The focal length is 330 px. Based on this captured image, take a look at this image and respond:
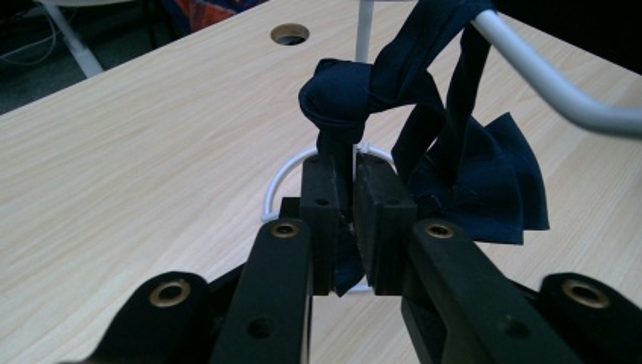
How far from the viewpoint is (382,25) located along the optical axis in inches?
16.74

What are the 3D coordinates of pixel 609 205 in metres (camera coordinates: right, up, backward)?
(0.247, -0.020, -0.279)

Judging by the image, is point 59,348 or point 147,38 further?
point 147,38

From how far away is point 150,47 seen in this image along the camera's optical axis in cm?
131.9

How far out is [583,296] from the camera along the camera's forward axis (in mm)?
58

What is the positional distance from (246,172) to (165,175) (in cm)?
7.1

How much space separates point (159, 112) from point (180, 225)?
135 mm

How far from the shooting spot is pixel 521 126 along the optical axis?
32.9 cm

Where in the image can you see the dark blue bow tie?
(455,160)

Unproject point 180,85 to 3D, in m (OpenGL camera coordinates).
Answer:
(-0.152, 0.104, -0.354)

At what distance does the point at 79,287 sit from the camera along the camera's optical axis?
0.235 m

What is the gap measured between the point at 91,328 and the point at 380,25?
1.421ft

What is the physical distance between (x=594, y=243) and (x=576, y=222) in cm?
2.0

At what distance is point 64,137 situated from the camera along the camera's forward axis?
1.026 ft

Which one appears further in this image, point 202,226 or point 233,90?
point 233,90

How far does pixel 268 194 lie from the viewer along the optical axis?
0.274m

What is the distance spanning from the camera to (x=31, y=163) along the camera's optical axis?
0.296 meters

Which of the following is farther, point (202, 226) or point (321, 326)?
point (202, 226)
